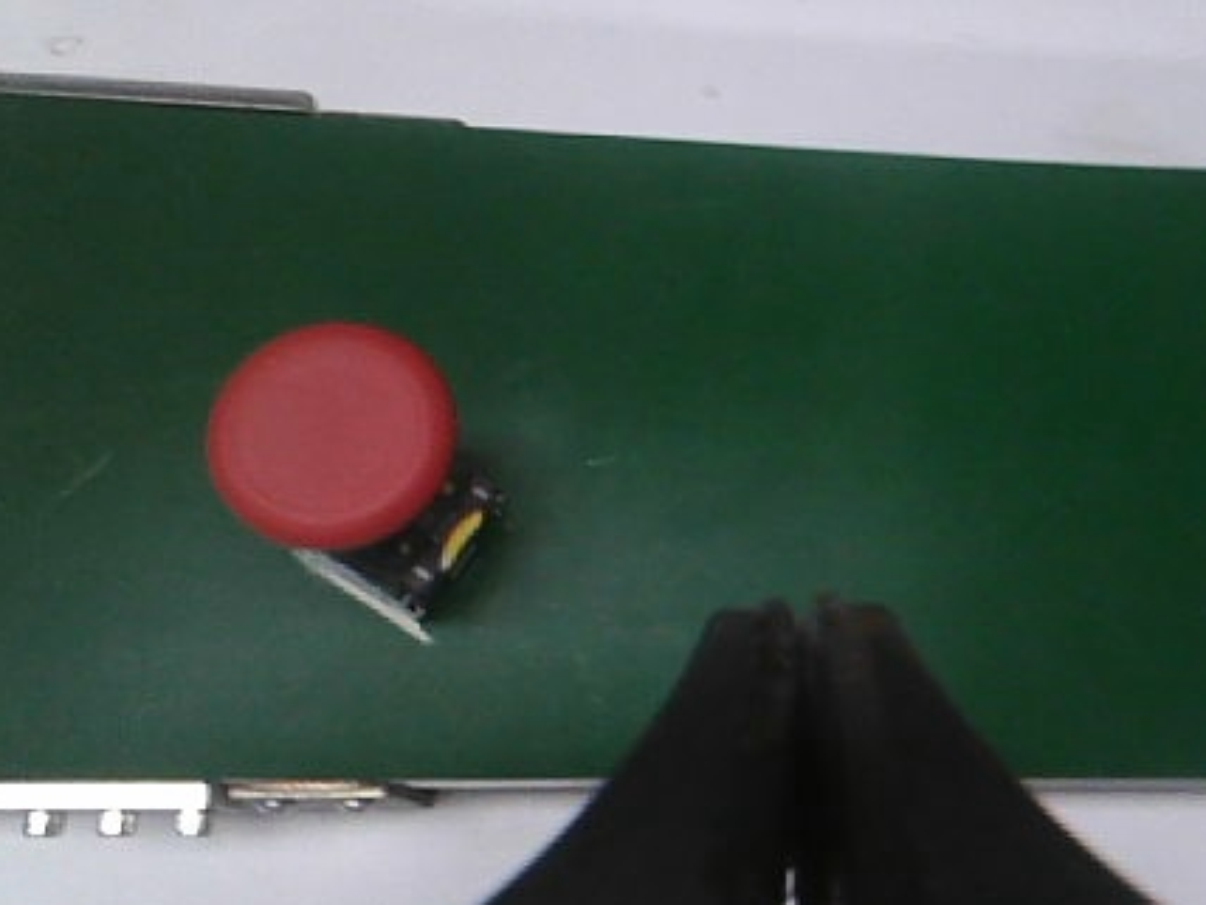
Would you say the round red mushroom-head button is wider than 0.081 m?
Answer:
nope
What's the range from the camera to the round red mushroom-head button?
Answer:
Roughly 0.242 m from the viewpoint.
